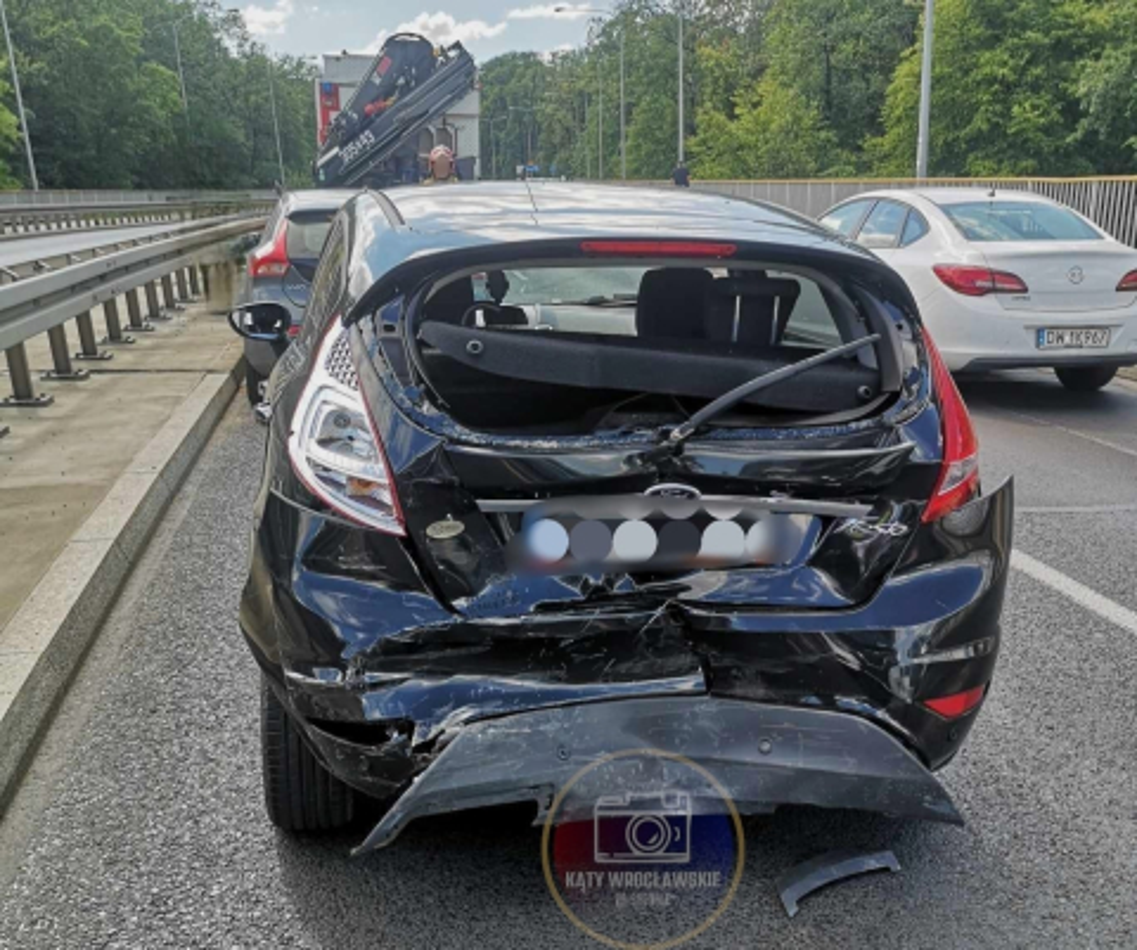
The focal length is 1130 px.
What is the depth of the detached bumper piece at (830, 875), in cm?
266.0
